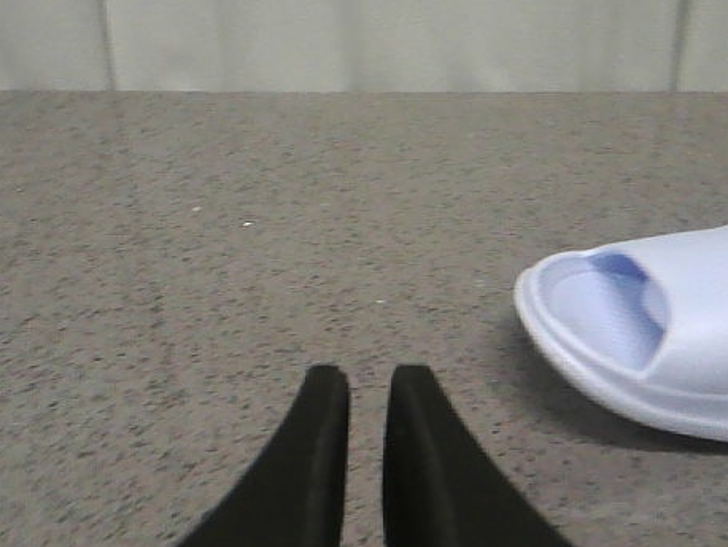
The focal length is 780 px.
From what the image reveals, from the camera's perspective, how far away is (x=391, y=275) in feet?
1.27

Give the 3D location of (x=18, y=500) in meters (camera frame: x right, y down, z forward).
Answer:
(-0.114, 0.074, 0.271)

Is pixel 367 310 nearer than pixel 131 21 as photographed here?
Yes

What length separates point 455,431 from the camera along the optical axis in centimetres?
9.5

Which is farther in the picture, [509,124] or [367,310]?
[509,124]

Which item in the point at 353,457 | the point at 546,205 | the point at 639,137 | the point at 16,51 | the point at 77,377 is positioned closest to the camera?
the point at 353,457

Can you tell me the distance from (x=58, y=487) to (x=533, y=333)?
0.571ft

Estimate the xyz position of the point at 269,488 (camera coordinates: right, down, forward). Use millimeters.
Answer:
(-9, 21, 81)

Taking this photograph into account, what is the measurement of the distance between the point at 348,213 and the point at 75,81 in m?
0.28

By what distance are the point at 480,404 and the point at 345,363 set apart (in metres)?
0.06

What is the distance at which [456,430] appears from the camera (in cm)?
9.5

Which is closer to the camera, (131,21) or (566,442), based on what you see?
(566,442)

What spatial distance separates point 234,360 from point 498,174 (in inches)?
8.93

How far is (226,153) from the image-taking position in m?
0.50

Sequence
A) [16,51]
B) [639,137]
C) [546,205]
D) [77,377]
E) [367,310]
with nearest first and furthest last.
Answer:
[77,377]
[367,310]
[546,205]
[639,137]
[16,51]

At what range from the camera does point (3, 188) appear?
0.46 metres

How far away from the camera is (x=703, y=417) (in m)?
0.28

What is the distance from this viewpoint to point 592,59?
1.979 feet

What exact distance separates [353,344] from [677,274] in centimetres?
13.4

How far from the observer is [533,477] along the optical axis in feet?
0.92

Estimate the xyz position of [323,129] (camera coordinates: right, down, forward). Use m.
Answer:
(-0.028, -0.100, 0.538)

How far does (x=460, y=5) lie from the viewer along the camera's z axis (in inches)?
22.71

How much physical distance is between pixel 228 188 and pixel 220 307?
0.393 feet
